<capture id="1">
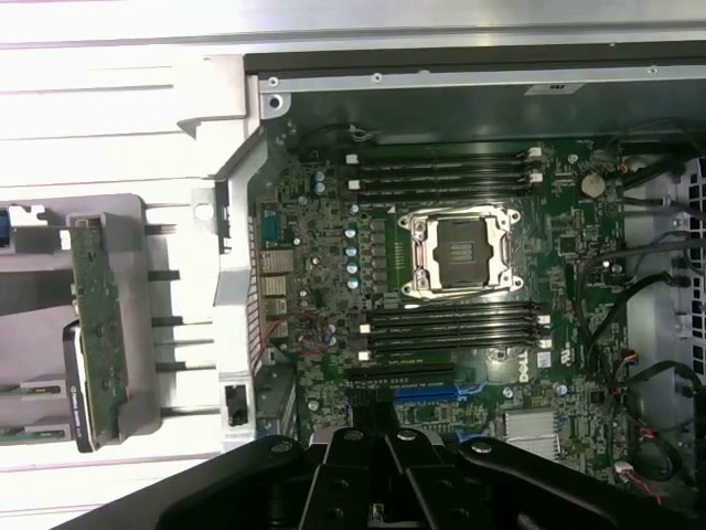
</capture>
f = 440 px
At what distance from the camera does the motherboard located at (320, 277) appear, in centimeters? 35.9 centimeters
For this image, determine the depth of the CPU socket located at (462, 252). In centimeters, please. 35.9 centimeters
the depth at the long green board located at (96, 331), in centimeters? 30.8 centimeters
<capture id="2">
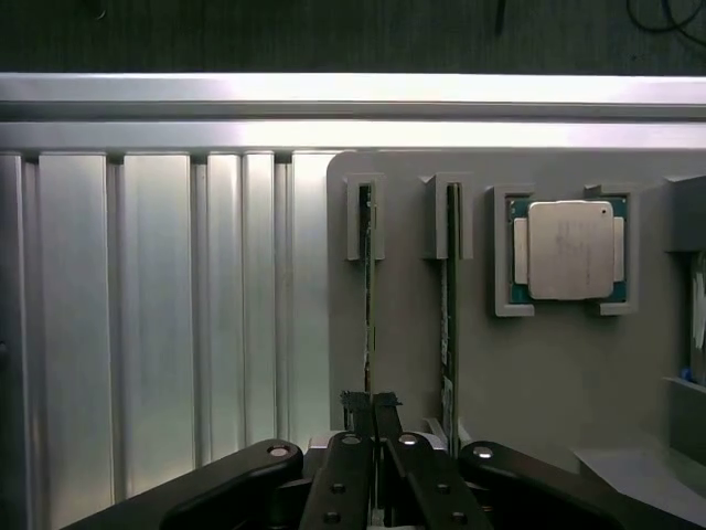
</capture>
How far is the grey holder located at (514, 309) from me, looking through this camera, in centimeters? 19.0 centimeters
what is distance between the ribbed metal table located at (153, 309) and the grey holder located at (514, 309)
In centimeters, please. 16.6 centimeters
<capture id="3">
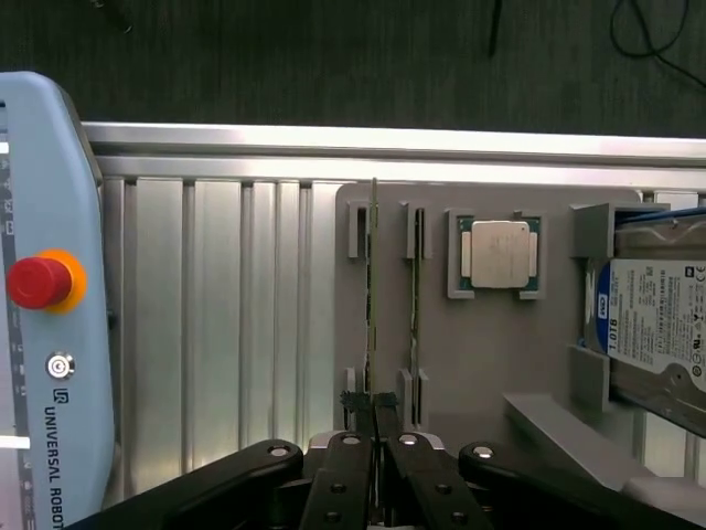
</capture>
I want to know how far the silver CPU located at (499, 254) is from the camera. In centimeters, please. 27.8 centimeters
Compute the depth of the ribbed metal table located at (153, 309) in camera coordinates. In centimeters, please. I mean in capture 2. 20.6 centimeters
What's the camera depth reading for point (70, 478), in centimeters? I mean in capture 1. 37.6 centimeters
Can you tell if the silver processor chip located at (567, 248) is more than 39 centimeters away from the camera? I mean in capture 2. nope
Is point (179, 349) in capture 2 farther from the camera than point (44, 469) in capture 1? nope
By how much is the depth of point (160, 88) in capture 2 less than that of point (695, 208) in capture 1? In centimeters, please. 16.4 centimeters
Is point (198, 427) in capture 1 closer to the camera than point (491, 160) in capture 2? nope
